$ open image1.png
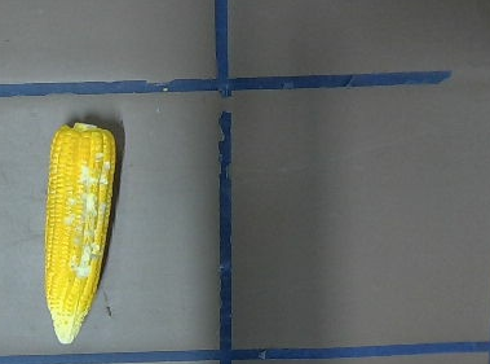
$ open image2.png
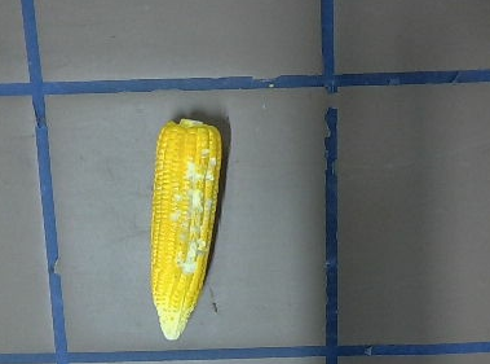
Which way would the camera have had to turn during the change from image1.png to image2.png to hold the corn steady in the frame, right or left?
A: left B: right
B
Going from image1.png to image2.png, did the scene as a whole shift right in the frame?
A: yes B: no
A
